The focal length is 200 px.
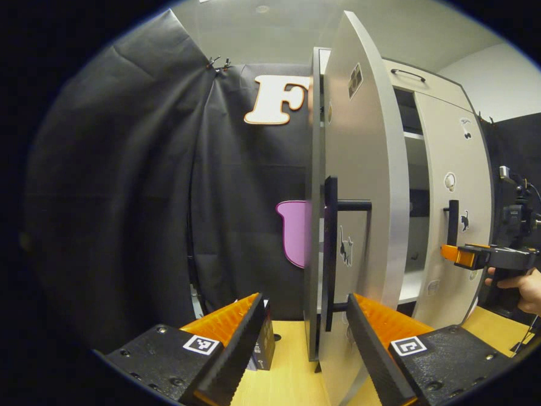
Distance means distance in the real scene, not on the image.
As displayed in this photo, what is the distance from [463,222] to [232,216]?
712mm

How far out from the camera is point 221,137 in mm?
683

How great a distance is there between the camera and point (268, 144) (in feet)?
2.271

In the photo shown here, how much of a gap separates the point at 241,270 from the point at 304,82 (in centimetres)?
90.3

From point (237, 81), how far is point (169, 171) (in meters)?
0.534

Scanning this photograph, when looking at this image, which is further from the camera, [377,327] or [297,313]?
[297,313]

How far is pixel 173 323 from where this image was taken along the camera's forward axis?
51.1cm

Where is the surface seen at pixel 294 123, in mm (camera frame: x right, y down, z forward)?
(78, -348, 683)

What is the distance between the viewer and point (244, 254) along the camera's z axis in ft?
2.274

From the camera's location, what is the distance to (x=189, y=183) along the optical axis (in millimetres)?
625

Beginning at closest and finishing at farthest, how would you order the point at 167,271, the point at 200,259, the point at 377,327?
the point at 377,327 < the point at 167,271 < the point at 200,259

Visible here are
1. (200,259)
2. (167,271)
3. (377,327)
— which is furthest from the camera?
(200,259)

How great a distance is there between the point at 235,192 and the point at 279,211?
0.179 meters

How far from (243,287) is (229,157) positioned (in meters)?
0.558

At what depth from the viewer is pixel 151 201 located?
1.649 feet

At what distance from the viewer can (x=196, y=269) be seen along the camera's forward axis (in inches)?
24.82

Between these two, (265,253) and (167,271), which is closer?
(167,271)

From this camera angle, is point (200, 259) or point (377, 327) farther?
point (200, 259)

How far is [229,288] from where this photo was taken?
0.675 m

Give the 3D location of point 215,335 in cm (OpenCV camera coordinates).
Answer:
(-3.5, 8.1, 8.1)

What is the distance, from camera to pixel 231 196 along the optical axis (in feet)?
2.279

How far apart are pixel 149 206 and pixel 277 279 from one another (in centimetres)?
52.9

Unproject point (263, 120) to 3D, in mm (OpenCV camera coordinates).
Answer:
(-38, -355, 677)
